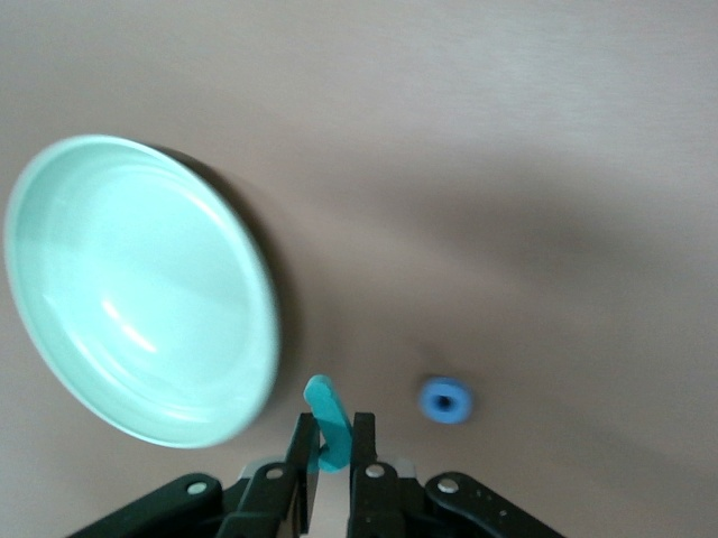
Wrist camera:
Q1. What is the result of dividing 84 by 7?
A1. Twelve

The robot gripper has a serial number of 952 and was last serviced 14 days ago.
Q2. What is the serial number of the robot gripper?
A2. The serial number of the robot gripper is 952.

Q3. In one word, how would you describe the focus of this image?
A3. Blurry

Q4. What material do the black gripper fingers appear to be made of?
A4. Metal or hard plastic

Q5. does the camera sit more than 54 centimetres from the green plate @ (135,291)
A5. No

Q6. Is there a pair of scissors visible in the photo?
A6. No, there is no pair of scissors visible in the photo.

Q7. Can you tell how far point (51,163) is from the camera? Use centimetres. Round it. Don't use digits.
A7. Twenty-five centimetres

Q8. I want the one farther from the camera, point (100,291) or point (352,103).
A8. Point (100,291)

